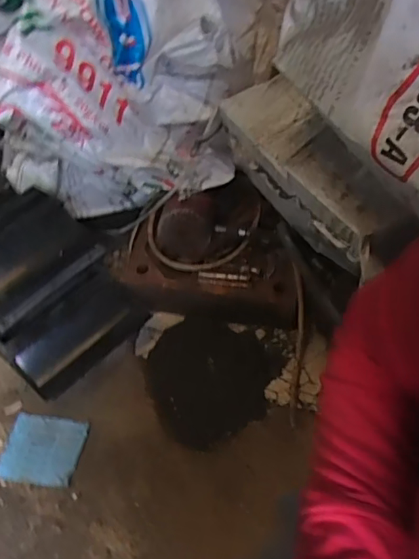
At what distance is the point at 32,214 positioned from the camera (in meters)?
1.02

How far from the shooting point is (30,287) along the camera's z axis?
98.0 centimetres

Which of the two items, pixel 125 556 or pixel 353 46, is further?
pixel 125 556

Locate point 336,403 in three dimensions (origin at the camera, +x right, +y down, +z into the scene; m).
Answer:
(0.088, 0.085, 0.342)

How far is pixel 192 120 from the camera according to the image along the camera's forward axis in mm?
1008

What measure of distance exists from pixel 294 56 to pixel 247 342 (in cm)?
55.7

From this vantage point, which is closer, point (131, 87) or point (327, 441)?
point (327, 441)

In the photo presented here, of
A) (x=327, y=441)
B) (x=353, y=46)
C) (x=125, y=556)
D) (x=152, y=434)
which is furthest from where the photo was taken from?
(x=152, y=434)

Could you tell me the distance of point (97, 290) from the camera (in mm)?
1016

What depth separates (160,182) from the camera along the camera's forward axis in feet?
3.51

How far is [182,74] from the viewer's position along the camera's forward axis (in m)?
0.98

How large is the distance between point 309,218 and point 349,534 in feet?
2.10

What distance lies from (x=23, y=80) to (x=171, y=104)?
24.6 cm

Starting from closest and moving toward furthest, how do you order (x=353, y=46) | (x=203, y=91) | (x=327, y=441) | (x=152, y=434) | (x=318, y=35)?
(x=327, y=441), (x=353, y=46), (x=318, y=35), (x=152, y=434), (x=203, y=91)

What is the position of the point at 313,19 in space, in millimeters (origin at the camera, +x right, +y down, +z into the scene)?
(128, -314, 638)

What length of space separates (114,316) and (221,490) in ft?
1.26

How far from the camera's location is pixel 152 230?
3.604 feet

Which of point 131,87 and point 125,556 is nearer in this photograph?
point 125,556

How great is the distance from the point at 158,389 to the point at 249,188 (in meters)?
0.47

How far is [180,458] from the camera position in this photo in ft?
2.91

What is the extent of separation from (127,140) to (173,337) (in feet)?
1.30

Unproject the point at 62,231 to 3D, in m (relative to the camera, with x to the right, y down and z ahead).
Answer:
(-0.280, -0.089, 1.032)

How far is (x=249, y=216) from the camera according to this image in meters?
1.13
